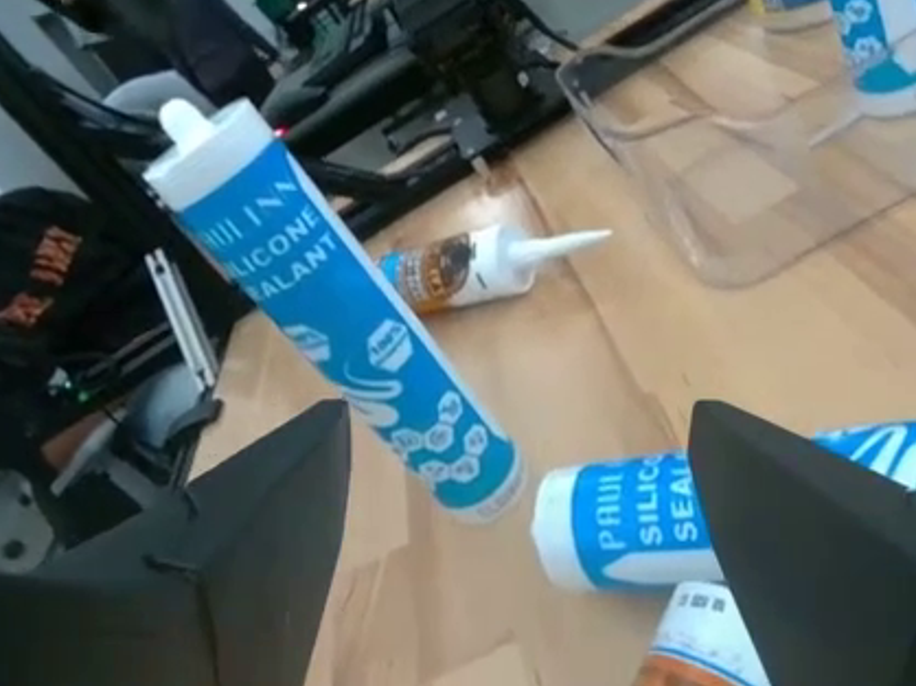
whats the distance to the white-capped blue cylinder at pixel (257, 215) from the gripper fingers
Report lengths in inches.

Estimated at 7.0in.

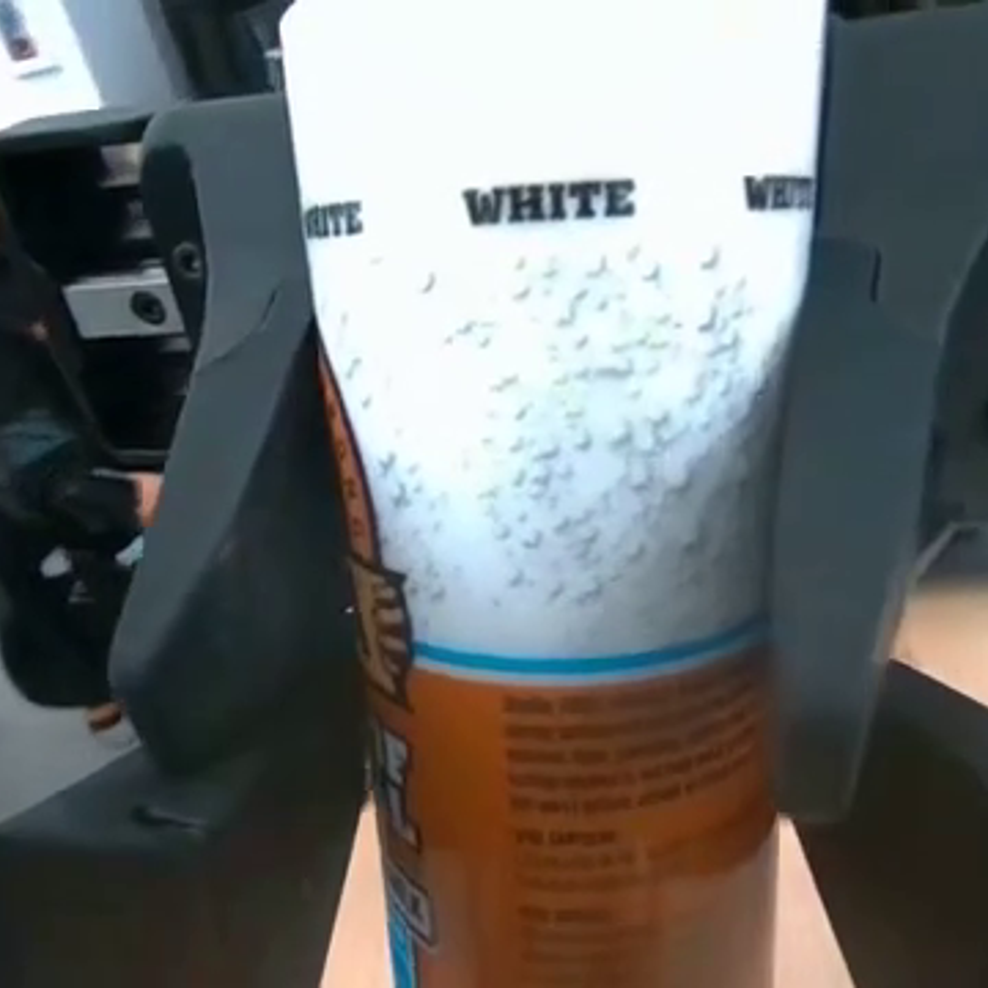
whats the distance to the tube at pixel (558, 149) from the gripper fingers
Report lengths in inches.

Estimated at 2.5in.

